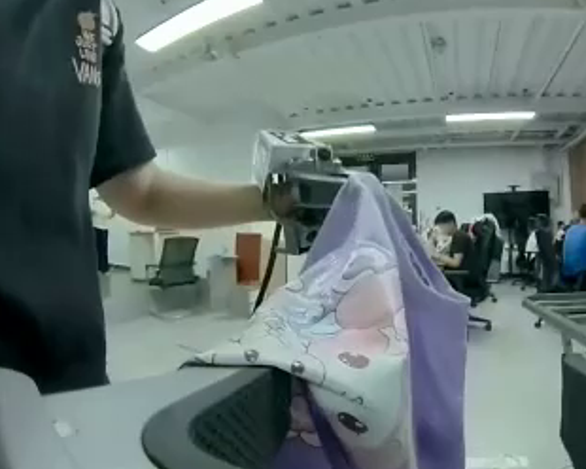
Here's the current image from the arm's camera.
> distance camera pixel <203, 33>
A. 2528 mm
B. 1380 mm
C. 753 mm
A.
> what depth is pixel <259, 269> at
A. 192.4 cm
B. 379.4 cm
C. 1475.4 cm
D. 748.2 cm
B.
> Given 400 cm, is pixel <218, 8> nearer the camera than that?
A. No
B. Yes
B.
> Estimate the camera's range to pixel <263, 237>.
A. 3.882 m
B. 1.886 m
A.
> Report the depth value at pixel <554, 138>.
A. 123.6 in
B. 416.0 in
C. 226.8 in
A.
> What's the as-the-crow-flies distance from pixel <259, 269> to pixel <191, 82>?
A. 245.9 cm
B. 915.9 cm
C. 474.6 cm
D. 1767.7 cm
A.
